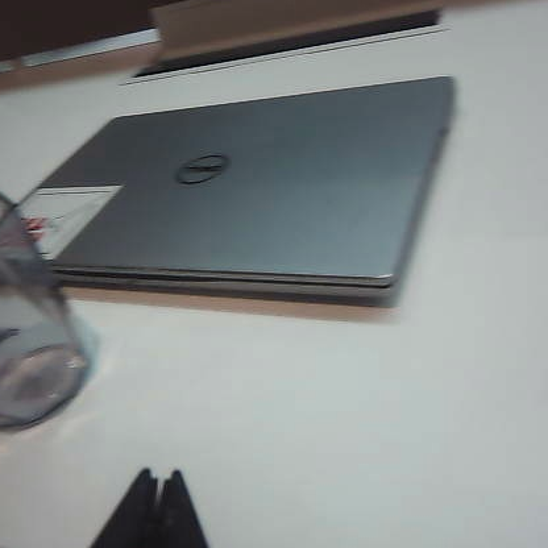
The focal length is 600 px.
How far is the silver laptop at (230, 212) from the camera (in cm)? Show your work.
True size ≈ 22.9 cm
Opposite edges: (81, 231), (426, 188)
Apparent size = √((426 − 81)² + (231 − 188)²) = 348 px
Distance = focal length × true size ÷ apparent size = 600 × 22.9 ÷ 348 = 39.5 cm
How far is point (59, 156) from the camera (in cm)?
61.9
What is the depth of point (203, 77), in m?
0.676
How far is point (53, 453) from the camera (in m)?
0.289
